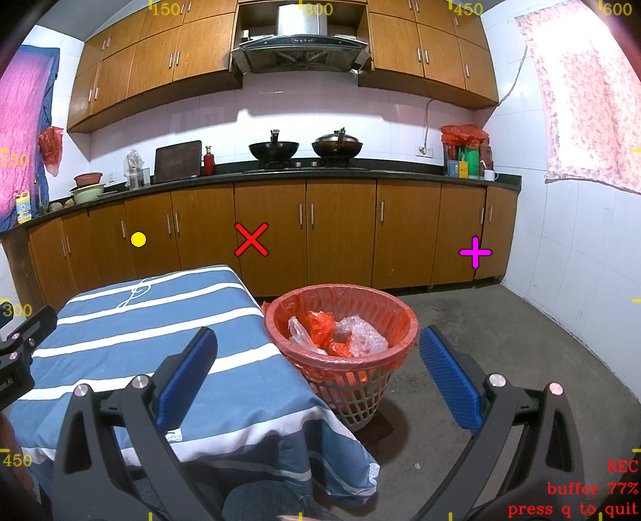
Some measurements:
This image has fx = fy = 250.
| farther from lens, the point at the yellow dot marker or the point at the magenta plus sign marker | the point at the magenta plus sign marker |
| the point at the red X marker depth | 1.29 m |
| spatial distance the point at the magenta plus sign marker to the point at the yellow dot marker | 2.18 m |
